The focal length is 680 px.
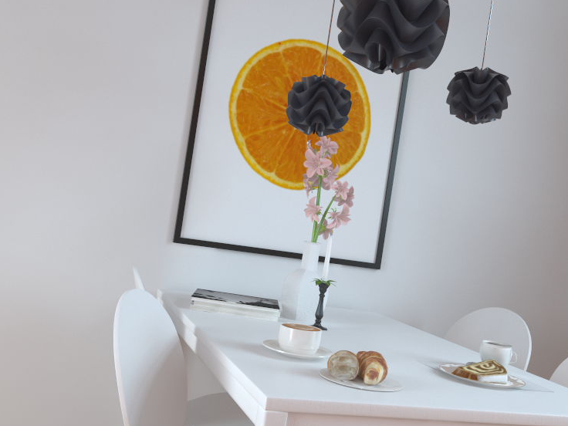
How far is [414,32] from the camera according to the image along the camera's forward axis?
5.72ft

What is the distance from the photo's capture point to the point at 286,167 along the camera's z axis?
8.16ft

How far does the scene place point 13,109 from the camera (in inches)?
86.4

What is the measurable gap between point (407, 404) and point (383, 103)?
1573 mm

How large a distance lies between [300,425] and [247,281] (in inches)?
51.9

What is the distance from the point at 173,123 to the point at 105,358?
2.75 ft

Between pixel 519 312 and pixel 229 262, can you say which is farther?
pixel 519 312

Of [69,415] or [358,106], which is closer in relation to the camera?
[69,415]

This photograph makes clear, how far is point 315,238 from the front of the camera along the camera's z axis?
211cm

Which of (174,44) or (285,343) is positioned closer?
(285,343)

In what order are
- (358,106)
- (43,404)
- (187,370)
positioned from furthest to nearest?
(358,106)
(187,370)
(43,404)

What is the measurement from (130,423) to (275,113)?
1.44m

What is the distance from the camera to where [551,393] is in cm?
153

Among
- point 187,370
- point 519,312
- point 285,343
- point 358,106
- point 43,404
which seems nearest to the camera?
point 285,343

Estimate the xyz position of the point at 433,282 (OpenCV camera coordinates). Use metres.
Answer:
(0.59, 0.27, 2.71)

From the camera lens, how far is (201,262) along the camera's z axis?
2410 millimetres

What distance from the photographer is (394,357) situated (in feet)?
5.52

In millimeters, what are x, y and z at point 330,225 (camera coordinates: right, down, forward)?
(141, 39, 2077)

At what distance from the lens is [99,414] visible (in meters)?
2.32

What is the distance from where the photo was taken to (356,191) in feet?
8.46

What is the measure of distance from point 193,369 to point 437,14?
1436 mm

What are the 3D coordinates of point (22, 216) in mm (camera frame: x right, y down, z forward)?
(-851, 11, 2215)

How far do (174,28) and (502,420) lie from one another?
167cm
